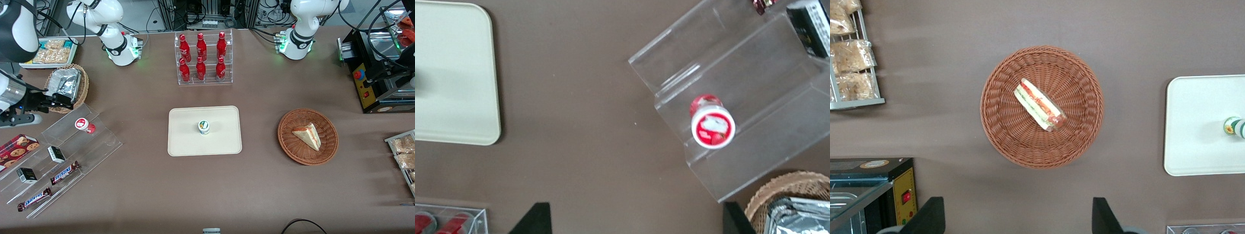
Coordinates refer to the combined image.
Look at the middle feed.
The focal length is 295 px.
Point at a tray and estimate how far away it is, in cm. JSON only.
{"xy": [455, 72], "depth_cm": 54.8}
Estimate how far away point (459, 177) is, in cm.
61.0
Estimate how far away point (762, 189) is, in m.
0.549
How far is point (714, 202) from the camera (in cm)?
59.5
